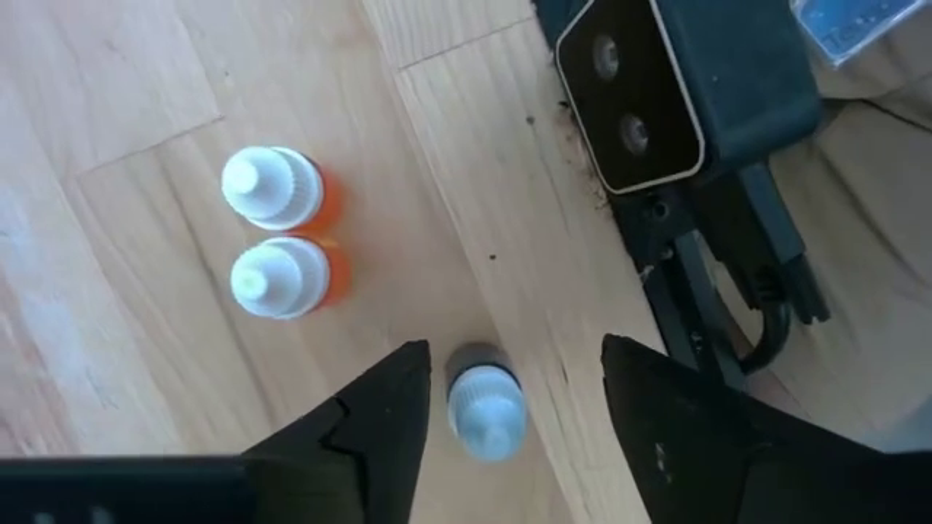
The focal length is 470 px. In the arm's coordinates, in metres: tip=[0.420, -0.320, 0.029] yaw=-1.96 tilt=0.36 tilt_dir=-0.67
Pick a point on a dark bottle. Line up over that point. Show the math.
Dark bottle: pixel (484, 408)
Going straight down, the gripper lands at: (495, 333)
Error right in the image ≈ -0.009 m
Error up in the image ≈ -0.009 m
Image right, in the arm's axes = (cos(yaw), sin(yaw)) = (cos(-1.96), sin(-1.96)) = (-0.379, -0.925)
Image up, in the arm's axes = (-sin(yaw), cos(yaw)) = (0.925, -0.379)
Move = error right · image right + error up · image up = -0.009 · (-0.379, -0.925) + (-0.009) · (0.925, -0.379) = (-0.005, 0.012) m
Target = tip + move = (0.420, -0.320) + (-0.005, 0.012) = (0.415, -0.308) m
Length of the move = √((-0.005)² + 0.012²) = 0.013 m
Lined up before moving (within 0.02 m)? 0.013 < 0.02, so yes
